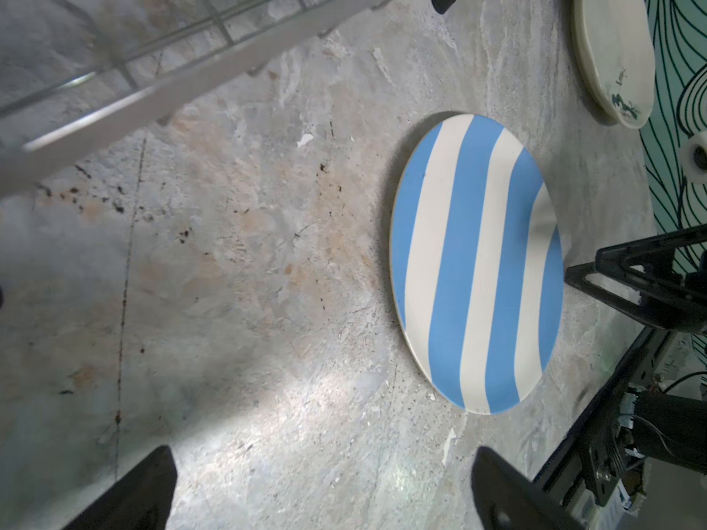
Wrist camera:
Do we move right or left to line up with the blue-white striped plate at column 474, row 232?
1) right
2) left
1
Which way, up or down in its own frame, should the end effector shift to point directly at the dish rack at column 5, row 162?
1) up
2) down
1
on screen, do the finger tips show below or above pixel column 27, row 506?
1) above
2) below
1
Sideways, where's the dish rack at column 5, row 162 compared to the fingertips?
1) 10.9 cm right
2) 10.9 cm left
2
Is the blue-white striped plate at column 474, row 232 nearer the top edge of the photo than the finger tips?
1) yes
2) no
1
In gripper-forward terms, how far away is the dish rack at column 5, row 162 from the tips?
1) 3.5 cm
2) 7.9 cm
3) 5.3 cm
3
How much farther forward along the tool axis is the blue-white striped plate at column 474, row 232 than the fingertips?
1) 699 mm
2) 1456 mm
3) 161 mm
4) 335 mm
3
